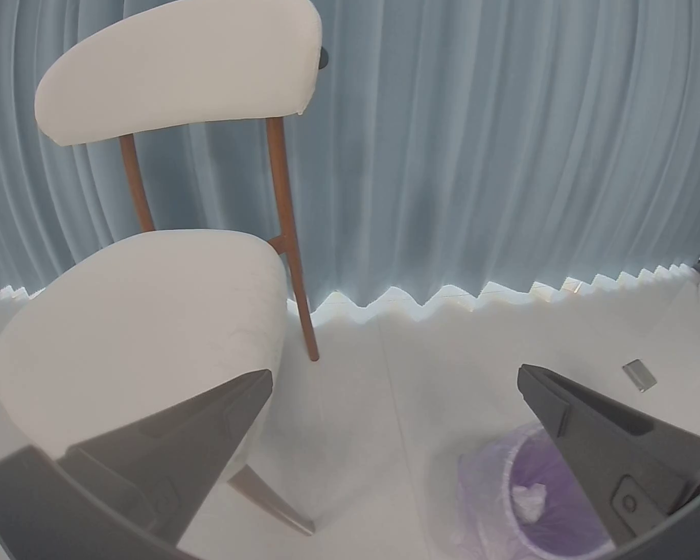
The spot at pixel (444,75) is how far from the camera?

Roughly 48.2 centimetres.

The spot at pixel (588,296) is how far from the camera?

Roughly 88.9 centimetres.

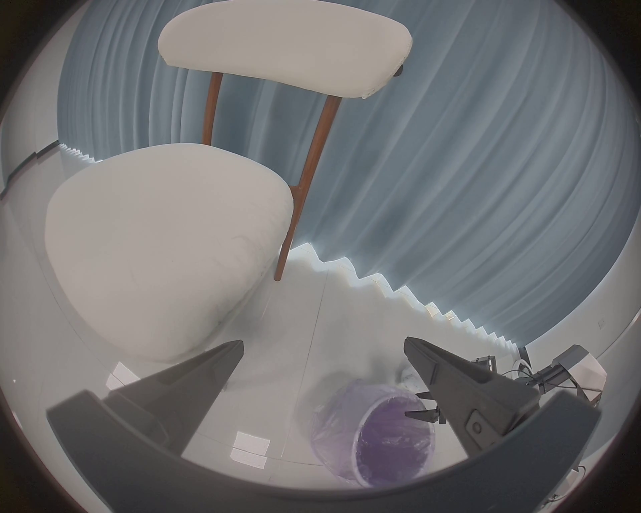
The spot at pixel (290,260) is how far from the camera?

Roughly 77.8 centimetres.

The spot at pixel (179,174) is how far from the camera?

Roughly 20.1 centimetres.

